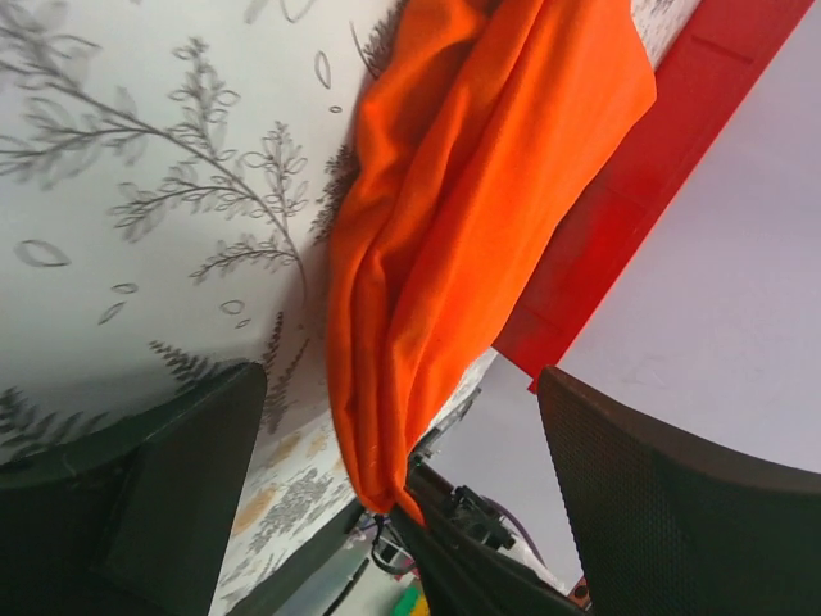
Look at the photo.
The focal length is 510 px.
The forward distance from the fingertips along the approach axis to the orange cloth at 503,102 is 41 mm.
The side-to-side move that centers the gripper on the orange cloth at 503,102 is 27 mm to the right.
